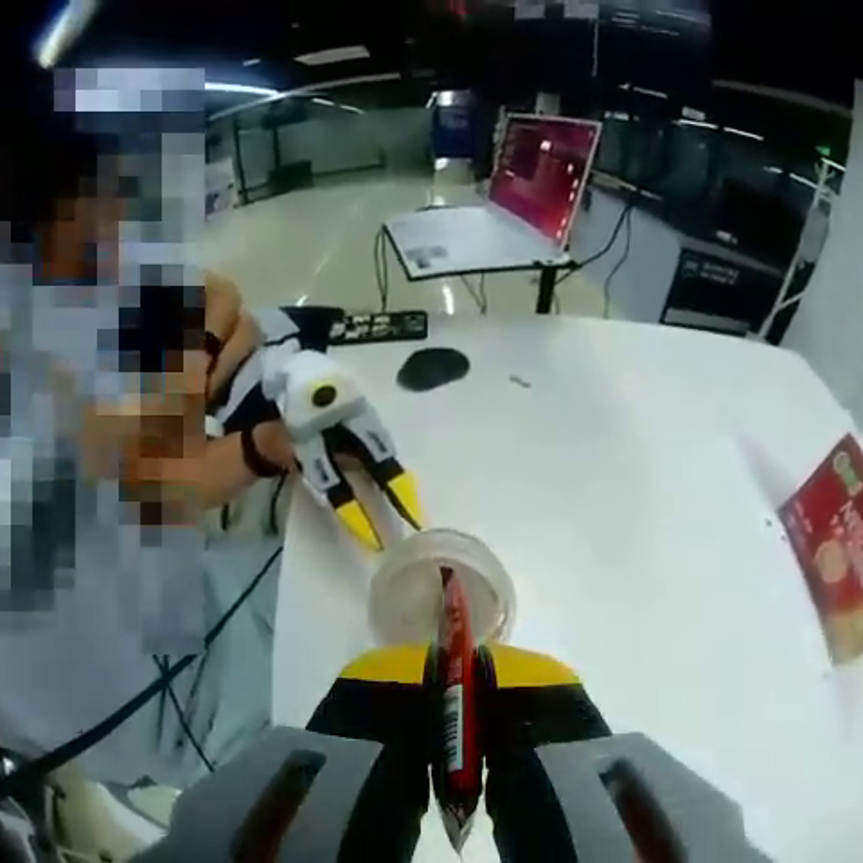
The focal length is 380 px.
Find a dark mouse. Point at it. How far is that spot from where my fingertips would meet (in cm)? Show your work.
Where the fingertips would meet: at (490, 621), depth ~ 12.8 cm
Dark mouse: at (430, 367), depth ~ 50.3 cm
Forward = object depth - fingertip depth = 50.3 - 12.8 = 37.5 cm
Right of the fingertips ~ -5.0 cm
Down from the fingertips ~ -18.9 cm
Distance = sqrt(forward**2 + right**2 + down**2) = sqrt(37.5**2 + (-5.0)**2 + (-18.9)**2) = 42.3 cm
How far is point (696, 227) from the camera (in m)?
1.57
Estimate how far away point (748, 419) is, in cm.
49.5
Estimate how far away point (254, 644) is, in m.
0.36
